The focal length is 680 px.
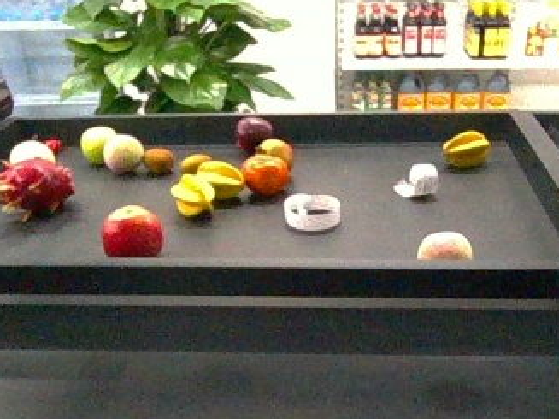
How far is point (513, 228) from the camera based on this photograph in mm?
1111

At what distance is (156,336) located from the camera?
0.85 meters

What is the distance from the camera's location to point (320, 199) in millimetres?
1191

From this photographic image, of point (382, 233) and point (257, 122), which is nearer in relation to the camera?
point (382, 233)

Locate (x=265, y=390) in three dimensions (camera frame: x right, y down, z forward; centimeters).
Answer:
(-1.6, 20.9, 76.8)

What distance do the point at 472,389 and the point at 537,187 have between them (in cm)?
58.0

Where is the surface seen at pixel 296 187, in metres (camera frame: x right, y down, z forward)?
(0.034, -0.040, 1.308)

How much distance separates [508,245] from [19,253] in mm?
781

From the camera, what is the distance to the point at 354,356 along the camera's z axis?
81.8cm

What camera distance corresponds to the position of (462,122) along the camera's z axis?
58.79 inches

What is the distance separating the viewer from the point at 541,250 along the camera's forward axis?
1.03 metres

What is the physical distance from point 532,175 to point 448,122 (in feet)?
0.94

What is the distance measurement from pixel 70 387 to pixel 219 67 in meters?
1.62

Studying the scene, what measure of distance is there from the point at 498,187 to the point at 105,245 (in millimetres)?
712

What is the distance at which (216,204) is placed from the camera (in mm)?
1256

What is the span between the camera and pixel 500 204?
3.924 ft

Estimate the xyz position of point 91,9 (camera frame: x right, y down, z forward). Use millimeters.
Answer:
(-576, -610, 2222)

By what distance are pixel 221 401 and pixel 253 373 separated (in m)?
0.06

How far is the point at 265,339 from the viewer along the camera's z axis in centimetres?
83.6
